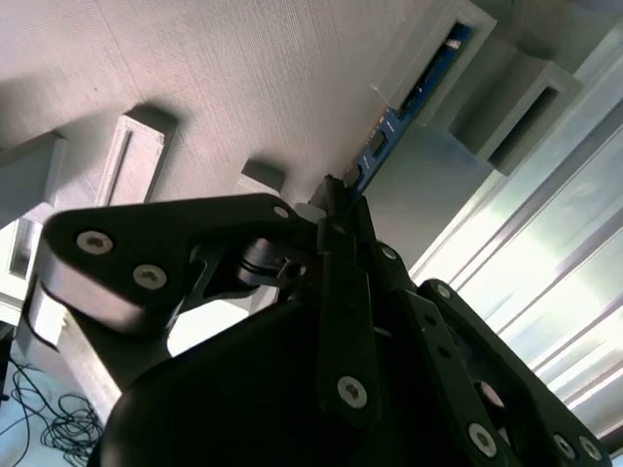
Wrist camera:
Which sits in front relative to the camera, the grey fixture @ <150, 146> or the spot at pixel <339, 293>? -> the spot at pixel <339, 293>
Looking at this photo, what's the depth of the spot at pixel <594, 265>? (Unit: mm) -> approximately 184 mm
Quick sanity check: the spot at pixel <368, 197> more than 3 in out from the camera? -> yes
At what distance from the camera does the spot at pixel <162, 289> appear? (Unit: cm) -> approximately 7.4 cm
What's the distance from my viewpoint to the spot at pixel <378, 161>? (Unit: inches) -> approximately 5.5 in
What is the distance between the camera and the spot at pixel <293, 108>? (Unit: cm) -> approximately 14.5 cm
